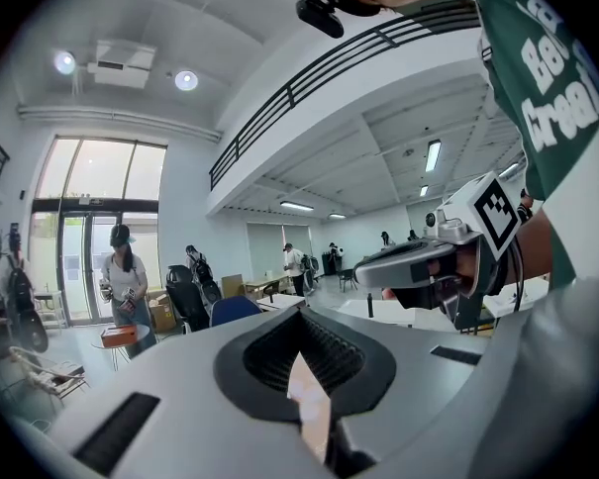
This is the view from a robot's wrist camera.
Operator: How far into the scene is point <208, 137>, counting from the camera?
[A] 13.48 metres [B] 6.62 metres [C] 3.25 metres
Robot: C
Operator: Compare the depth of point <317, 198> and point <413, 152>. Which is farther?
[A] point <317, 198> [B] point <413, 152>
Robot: A
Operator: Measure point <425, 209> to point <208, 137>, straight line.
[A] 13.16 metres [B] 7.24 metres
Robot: B
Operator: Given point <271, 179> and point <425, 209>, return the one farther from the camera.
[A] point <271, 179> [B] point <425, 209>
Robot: B
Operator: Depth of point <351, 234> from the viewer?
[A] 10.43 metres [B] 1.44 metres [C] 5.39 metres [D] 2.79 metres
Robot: C
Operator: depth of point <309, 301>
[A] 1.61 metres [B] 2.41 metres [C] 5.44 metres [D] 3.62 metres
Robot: D
